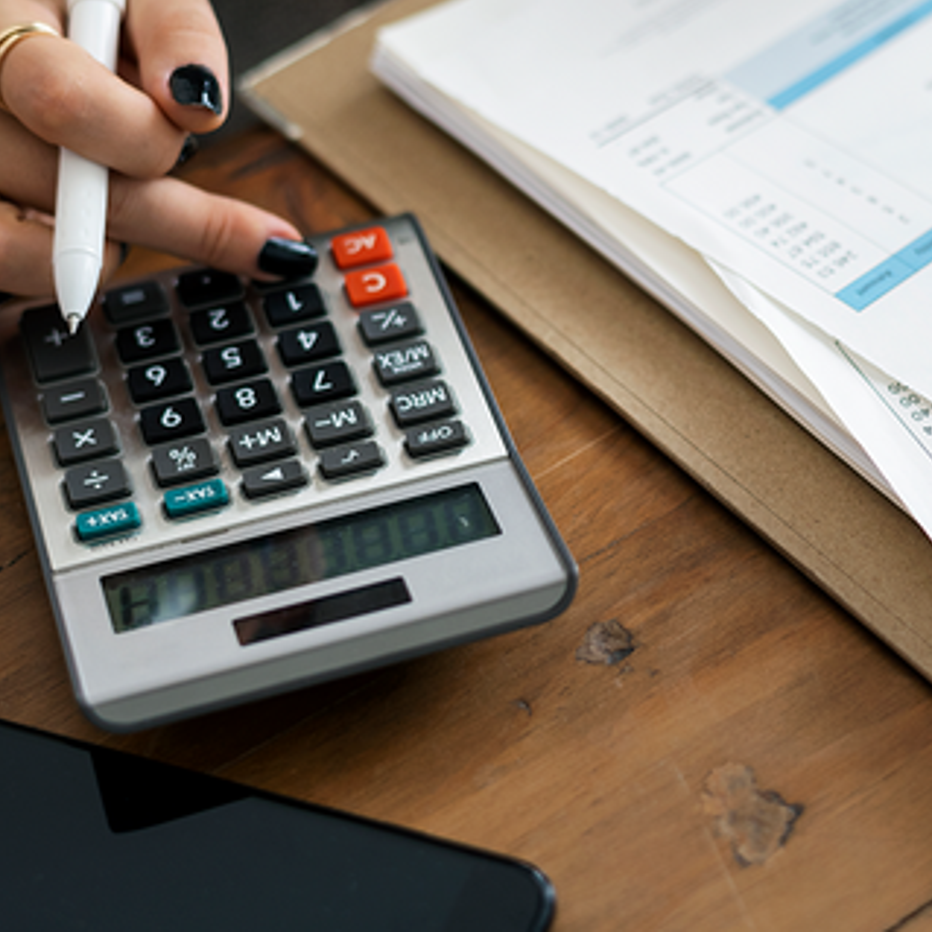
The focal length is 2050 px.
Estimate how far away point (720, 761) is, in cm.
41.7
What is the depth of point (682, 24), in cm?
53.7
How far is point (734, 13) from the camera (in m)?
0.540
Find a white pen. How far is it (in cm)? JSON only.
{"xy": [92, 33], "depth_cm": 47.4}
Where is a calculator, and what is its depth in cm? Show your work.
Position in the image: (267, 480)
Edge pixels: (21, 474), (530, 480)
Size in pixels = sqrt((530 - 21)^2 + (480 - 474)^2) = 509 px
Actual size ≈ 10.9 cm
Depth = focal length * actual size / size in pixels = 2050 * 10.9 / 509 = 43.9 cm
